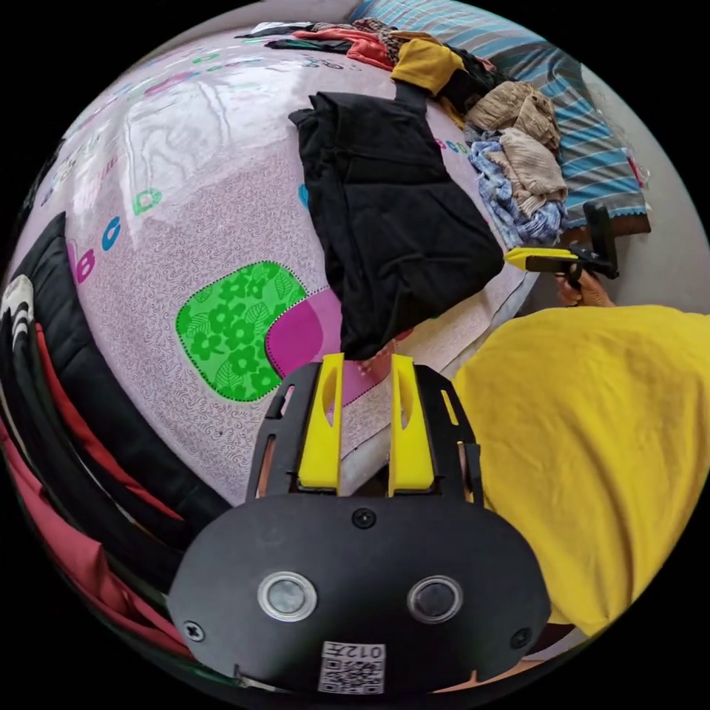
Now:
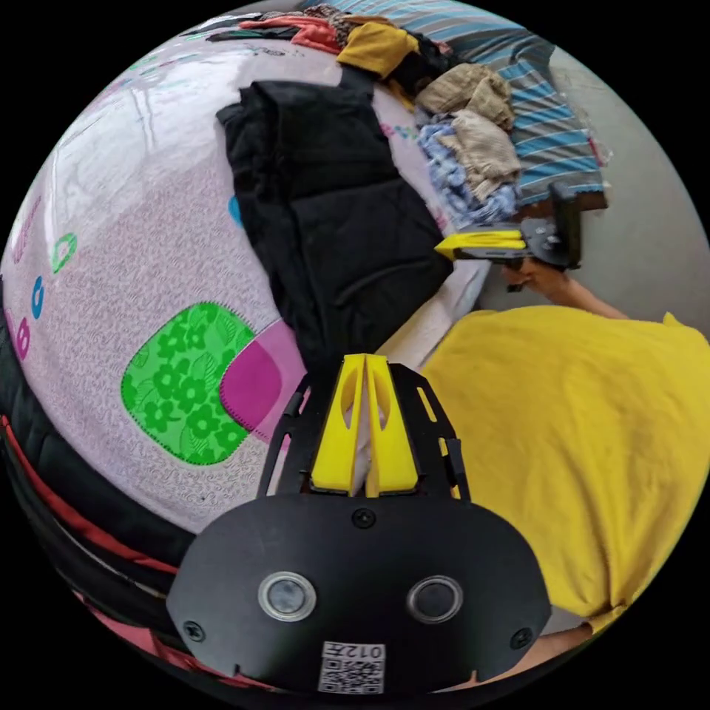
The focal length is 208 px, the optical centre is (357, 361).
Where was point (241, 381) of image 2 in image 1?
[287, 332]
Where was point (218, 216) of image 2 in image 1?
[289, 197]
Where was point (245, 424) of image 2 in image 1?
[280, 372]
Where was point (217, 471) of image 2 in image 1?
[243, 409]
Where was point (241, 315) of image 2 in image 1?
[298, 277]
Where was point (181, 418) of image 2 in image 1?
[225, 353]
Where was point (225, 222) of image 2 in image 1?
[295, 203]
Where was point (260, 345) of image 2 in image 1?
[310, 304]
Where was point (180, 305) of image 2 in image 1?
[247, 260]
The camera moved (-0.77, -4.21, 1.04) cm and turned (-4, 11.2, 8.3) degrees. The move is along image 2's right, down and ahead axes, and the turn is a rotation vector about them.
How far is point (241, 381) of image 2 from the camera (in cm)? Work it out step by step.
Same point in image 1: (287, 332)
Lens distortion: too large to triangulate
Estimated depth ≈ 15.1 cm
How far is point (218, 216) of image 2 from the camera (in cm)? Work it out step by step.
Same point in image 1: (289, 197)
Lens distortion: too large to triangulate
Estimated depth ≈ 12.9 cm
